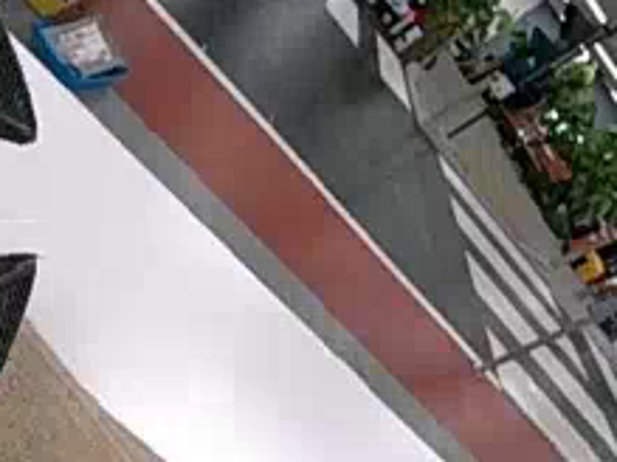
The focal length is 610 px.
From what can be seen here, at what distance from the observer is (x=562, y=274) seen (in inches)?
328.15

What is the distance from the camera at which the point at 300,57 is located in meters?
4.400

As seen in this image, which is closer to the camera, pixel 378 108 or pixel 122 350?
pixel 122 350

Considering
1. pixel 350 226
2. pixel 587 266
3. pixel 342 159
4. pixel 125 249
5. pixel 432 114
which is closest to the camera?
pixel 125 249

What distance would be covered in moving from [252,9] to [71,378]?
413.3cm

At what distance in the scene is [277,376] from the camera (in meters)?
0.456

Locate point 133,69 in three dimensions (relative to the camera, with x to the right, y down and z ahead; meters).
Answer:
(-0.678, -0.628, 2.281)

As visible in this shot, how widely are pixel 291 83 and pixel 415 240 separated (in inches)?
51.69

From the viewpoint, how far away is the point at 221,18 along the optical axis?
3475 mm

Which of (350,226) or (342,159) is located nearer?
(350,226)

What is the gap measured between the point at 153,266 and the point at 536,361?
195.63 inches

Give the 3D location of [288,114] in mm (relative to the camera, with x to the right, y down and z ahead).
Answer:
(-120, -676, 3500)

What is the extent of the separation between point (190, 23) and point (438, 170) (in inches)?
140.40

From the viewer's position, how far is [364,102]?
524.3 cm

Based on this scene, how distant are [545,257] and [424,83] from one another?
8.995ft

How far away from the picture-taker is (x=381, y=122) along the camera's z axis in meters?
5.298

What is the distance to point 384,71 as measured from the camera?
686.0 centimetres

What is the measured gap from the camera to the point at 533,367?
4742 mm

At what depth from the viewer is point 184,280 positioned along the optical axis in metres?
0.425

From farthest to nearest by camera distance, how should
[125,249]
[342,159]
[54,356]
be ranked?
1. [342,159]
2. [125,249]
3. [54,356]

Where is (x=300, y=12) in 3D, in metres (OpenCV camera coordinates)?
(-0.080, -1.901, 5.232)

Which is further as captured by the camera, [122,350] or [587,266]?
[587,266]

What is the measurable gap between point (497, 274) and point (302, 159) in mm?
2906
